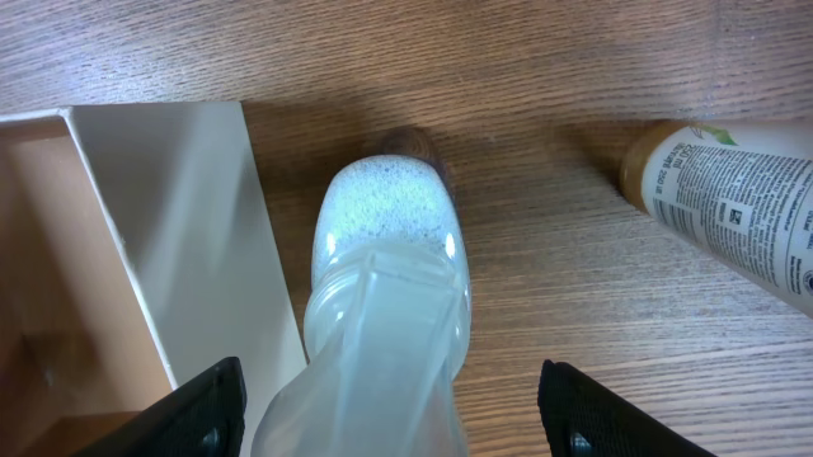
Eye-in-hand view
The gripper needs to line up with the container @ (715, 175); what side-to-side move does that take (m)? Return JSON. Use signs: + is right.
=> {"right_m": 0.106}
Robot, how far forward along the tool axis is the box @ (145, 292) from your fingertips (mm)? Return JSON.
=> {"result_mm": 30}
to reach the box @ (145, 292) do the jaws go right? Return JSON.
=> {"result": false}
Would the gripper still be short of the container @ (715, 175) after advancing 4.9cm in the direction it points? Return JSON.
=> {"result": true}
